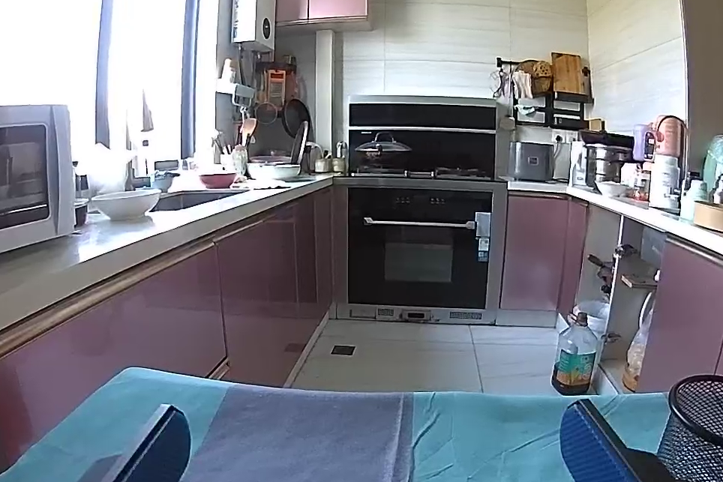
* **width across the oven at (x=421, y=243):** 2.9 ft
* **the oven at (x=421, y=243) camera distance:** 7.9 ft
